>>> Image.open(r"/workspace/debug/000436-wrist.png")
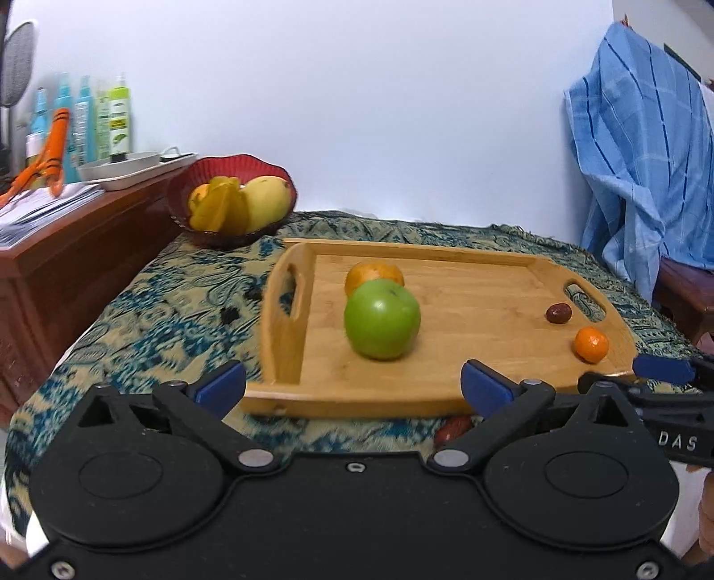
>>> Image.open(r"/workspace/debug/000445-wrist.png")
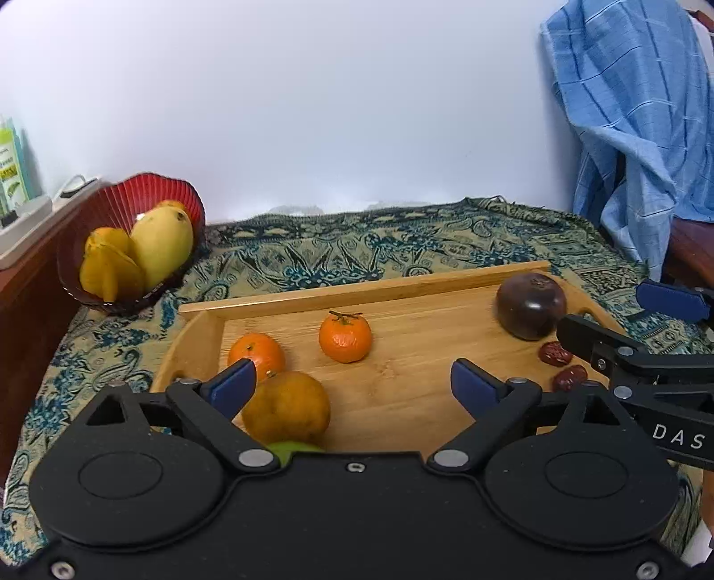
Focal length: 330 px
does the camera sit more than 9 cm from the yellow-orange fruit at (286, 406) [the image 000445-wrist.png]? Yep
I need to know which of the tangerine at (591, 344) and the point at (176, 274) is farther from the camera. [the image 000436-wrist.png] point at (176, 274)
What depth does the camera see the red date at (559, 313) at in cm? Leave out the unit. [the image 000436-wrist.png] 31.4
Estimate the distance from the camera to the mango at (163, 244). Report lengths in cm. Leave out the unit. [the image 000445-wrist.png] 32.6
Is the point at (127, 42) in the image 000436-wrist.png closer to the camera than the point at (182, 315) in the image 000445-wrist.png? Nope
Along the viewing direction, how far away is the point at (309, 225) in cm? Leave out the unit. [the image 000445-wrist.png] 50.1
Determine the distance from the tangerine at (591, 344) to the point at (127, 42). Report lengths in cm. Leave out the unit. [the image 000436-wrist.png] 106.0
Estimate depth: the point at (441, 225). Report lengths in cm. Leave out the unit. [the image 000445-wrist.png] 48.3
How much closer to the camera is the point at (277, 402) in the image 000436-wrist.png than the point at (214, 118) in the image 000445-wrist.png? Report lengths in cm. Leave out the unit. 28.6
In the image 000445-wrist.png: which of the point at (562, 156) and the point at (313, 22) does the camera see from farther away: point at (562, 156)
